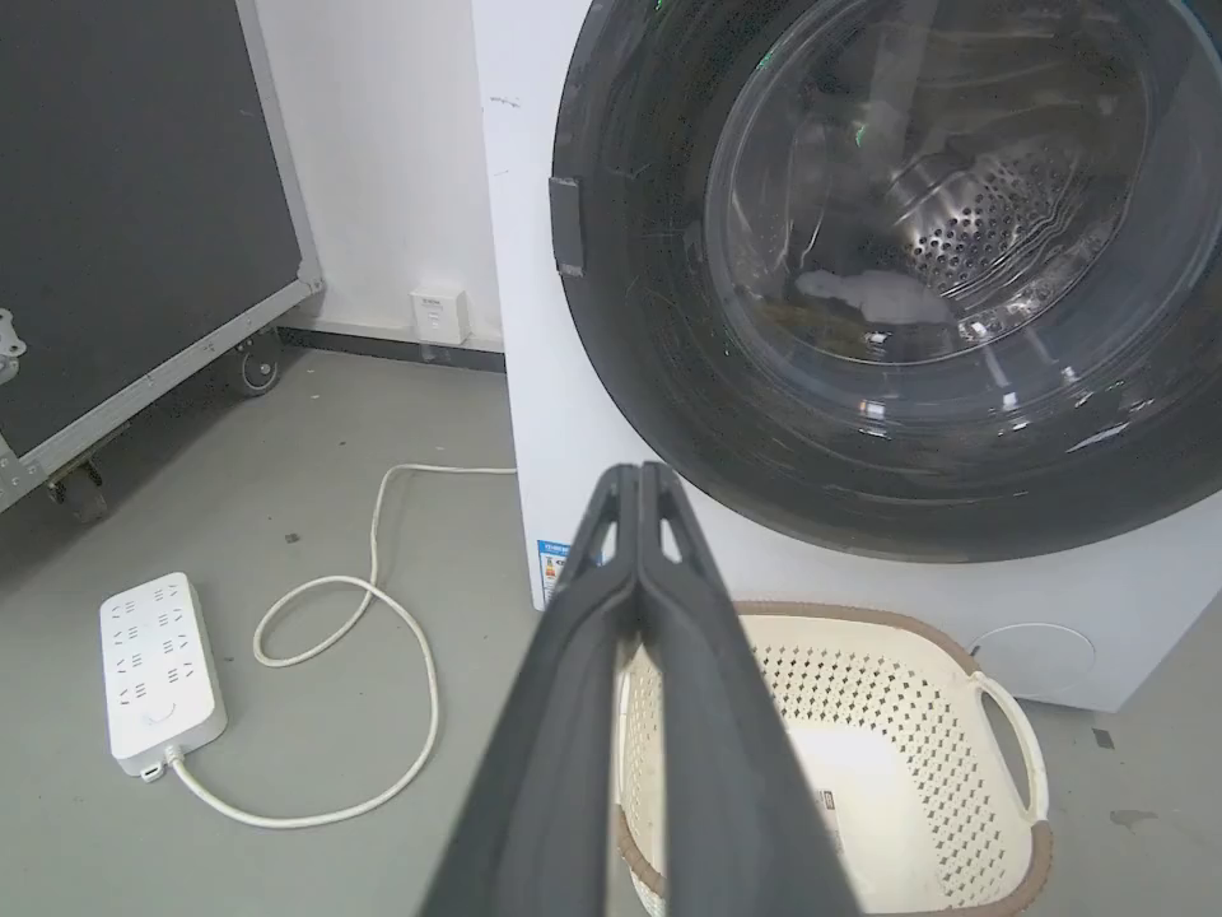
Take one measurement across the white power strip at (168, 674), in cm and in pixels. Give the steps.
Actual size ≈ 10.2 cm
Edge pixels: (106, 690), (211, 664)
Size in pixels = √((211 - 106)² + (690 - 664)²) = 108 px
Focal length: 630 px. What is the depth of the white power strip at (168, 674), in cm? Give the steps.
Distance = focal length × actual size / size in pixels = 630 × 10.2 / 108 = 59.5 cm
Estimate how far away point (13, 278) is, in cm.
64.9
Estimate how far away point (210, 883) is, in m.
0.50
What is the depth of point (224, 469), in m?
0.96
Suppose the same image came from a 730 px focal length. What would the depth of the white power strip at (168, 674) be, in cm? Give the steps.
Distance = focal length × actual size / size in pixels = 730 × 10.2 / 108 = 68.9 cm
